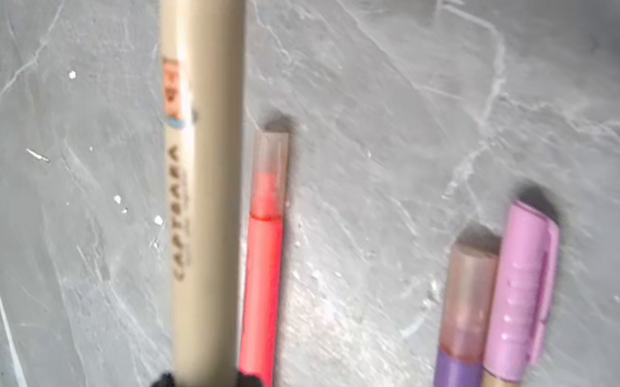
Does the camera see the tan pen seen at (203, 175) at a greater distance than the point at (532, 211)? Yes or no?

no

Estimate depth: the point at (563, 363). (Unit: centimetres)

Roughly 22.6 cm from the viewpoint.

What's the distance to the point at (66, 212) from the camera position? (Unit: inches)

I'd say 11.5 in.

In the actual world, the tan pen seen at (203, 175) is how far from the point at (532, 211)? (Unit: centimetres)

Straight line: 16.2 cm.

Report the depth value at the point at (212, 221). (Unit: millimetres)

Its depth is about 75 mm.

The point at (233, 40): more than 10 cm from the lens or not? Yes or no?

no

